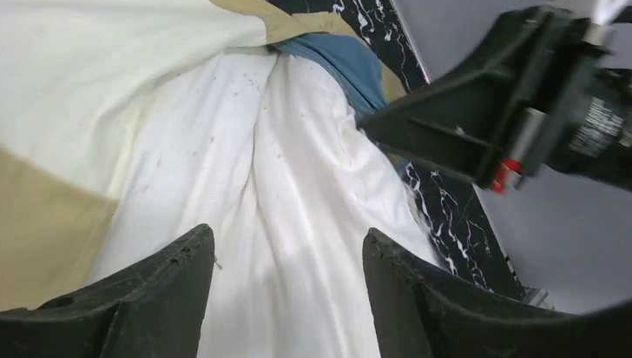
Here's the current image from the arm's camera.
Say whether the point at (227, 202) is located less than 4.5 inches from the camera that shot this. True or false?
False

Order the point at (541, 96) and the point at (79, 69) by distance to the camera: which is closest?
Going with the point at (79, 69).

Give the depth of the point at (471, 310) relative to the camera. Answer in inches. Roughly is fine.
I'd say 3 inches.

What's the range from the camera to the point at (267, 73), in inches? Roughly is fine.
I'd estimate 9 inches.

